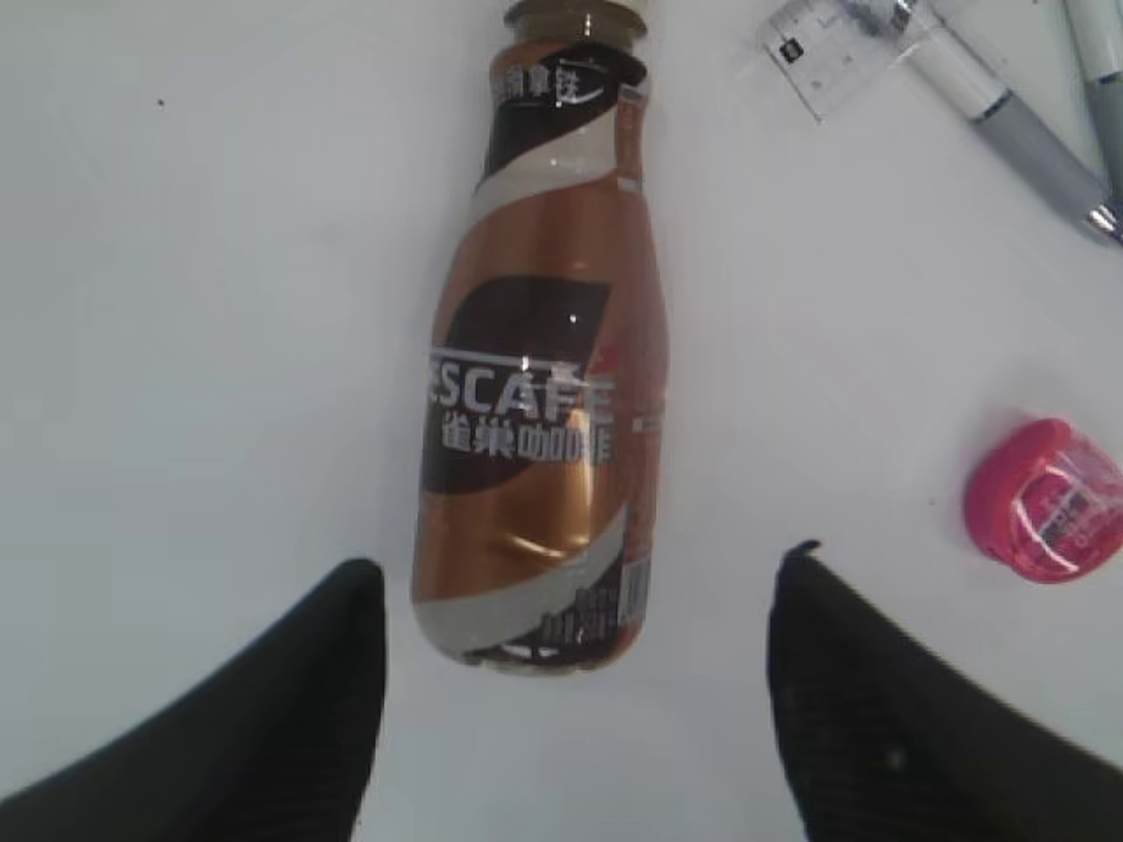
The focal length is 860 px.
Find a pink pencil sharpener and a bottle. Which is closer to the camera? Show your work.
Pink pencil sharpener: pixel (1043, 507), depth ≈ 23.5 cm
Bottle: pixel (548, 363), depth ≈ 18.3 cm
Comparison: 18.3 < 23.5
Answer: bottle
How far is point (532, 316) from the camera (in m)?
0.184
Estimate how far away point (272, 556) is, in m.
0.241
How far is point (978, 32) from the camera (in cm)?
23.6
